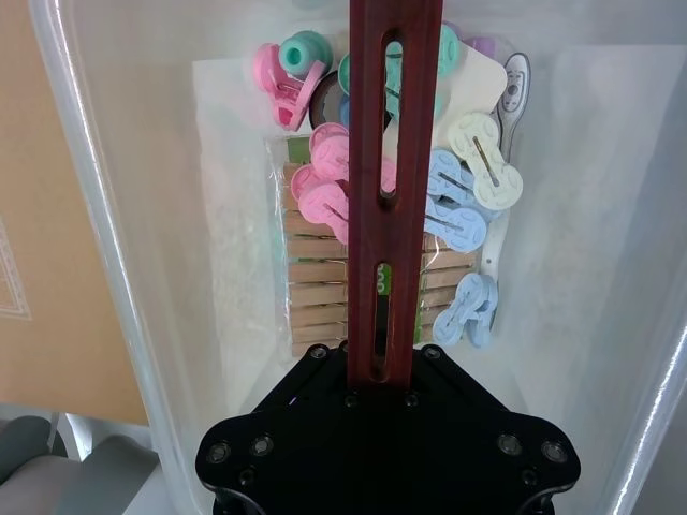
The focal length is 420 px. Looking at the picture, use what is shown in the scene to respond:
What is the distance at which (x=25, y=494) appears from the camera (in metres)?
0.498

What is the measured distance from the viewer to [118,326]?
435 mm

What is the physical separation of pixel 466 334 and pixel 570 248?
0.095m

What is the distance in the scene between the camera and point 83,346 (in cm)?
45.3

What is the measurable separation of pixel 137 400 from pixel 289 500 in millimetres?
452

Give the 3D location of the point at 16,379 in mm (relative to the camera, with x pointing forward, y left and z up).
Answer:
(489, 381, -143)

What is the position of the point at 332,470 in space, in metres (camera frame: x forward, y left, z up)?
(0.104, 0.002, -0.053)

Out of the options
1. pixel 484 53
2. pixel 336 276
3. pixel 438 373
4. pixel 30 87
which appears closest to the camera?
pixel 438 373

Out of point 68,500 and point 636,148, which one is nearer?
point 636,148

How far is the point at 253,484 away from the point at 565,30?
274 millimetres

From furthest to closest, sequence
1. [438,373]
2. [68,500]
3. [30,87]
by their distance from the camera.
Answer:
1. [68,500]
2. [30,87]
3. [438,373]

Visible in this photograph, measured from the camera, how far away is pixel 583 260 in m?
0.281

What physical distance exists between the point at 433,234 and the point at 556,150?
0.304 ft

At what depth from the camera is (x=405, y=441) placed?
0.110m

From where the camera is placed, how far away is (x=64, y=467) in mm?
550

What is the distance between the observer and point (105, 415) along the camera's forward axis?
0.495m

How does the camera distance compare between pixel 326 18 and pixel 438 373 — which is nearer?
pixel 438 373

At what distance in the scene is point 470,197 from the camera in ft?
0.824

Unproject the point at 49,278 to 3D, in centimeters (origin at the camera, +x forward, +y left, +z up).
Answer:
(42.2, 29.5, -2.1)

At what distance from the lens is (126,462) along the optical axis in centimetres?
52.1

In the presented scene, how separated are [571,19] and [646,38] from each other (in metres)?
0.040

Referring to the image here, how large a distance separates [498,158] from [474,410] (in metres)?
0.169

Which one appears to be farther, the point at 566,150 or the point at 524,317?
the point at 524,317
